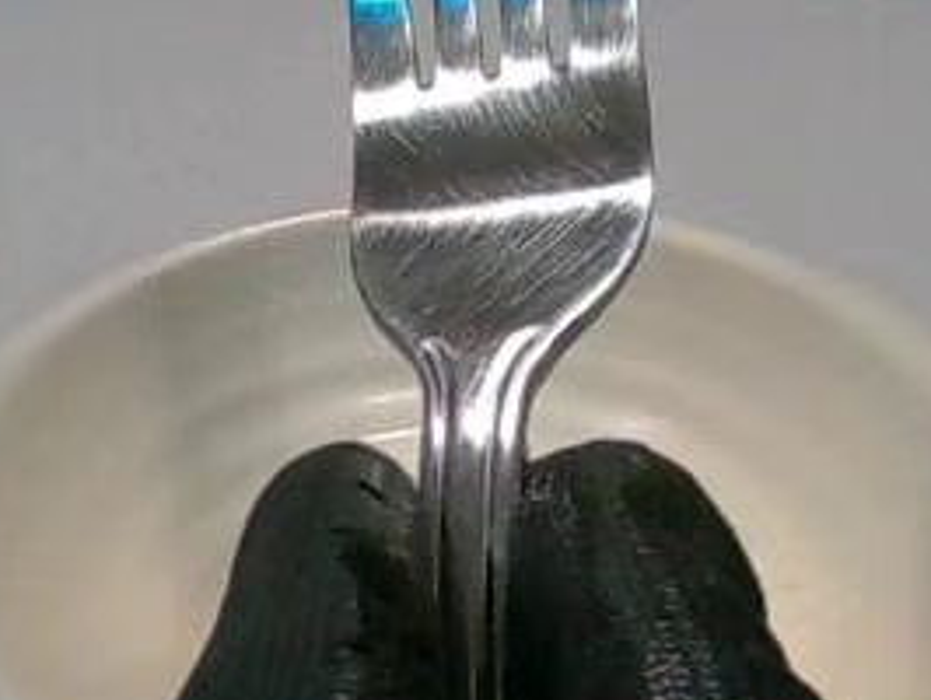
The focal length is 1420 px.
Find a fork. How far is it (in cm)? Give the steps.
Location: (502, 197)
Opposite edges: (350, 222), (650, 210)
Span in the image = sqrt((650 - 350)^2 + (222 - 210)^2) = 300 px
Physical span ≈ 2.5 cm
Depth = focal length * physical span / span in the image = 1420 * 2.5 / 300 = 11.8 cm
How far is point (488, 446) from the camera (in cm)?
10.0
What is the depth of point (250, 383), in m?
0.273
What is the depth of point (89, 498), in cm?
26.2
